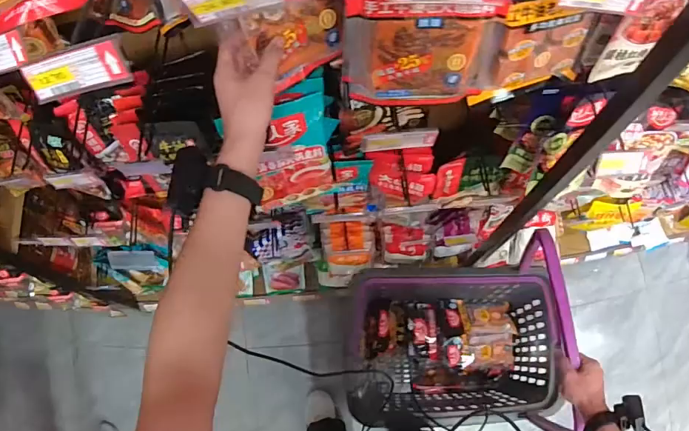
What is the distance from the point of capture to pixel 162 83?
67.2cm

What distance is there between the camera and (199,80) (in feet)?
2.18

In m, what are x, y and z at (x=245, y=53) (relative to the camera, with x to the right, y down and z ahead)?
(-0.122, -0.185, 0.505)

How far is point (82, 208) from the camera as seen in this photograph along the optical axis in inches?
37.13

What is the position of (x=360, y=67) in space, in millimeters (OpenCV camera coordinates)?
(15, -173, 518)

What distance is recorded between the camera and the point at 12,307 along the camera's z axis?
1460 mm

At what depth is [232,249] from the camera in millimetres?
446

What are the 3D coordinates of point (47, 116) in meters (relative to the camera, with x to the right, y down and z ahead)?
(-0.523, -0.149, 0.651)

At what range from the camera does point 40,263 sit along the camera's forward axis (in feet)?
3.72

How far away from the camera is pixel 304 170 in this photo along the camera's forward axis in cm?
77.0

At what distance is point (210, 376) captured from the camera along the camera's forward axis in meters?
0.38

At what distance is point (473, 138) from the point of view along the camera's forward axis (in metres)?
0.94
